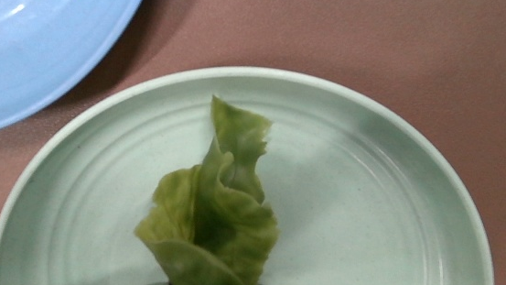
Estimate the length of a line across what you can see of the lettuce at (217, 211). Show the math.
Actual size ≈ 4.7 cm
Endpoints: (160, 182), (276, 241)
Size in the image = sqrt((276 - 160)^2 + (241 - 182)^2) = 130 px
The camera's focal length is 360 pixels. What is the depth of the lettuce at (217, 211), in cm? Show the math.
Distance from the camera = focal length * actual size / size in the image = 360 * 4.7 / 130 = 13.0 cm
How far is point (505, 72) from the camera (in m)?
0.14
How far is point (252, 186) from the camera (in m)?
0.13
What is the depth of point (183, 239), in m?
0.12
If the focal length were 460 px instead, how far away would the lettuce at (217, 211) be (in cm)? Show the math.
Distance from the camera = focal length * actual size / size in the image = 460 * 4.7 / 130 = 16.6 cm
